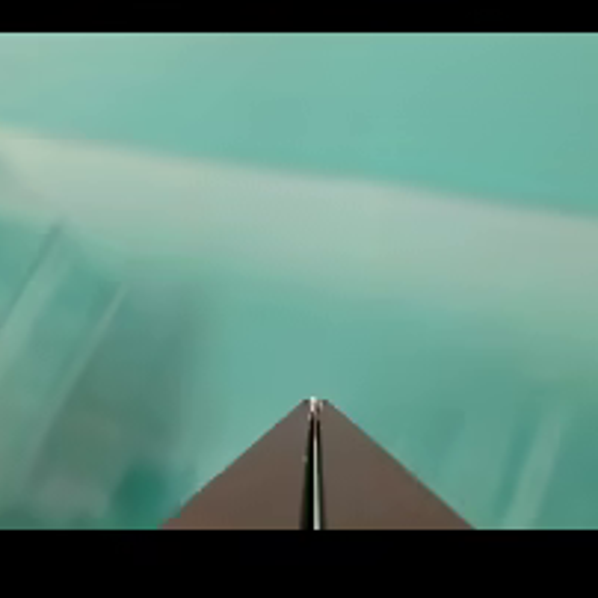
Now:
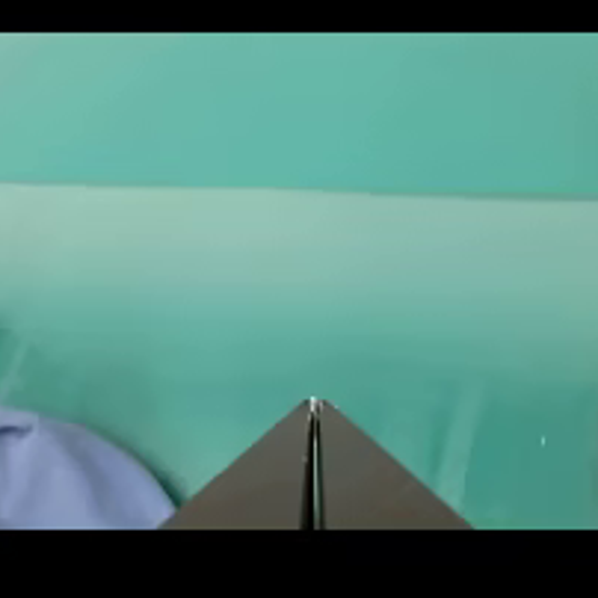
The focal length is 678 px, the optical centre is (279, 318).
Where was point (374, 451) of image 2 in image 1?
on the gripper
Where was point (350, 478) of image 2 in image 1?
on the gripper
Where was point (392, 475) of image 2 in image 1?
on the gripper
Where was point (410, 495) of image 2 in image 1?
on the gripper
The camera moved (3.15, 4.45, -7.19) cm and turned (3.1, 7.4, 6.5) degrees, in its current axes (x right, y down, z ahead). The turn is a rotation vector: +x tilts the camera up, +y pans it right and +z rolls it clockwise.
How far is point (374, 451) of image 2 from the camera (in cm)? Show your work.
Match in image 1: it moves with the camera, so can't triangulate
Depth ≈ 13.2 cm
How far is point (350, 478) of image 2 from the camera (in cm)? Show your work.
Match in image 1: it moves with the camera, so can't triangulate
Depth ≈ 12.1 cm
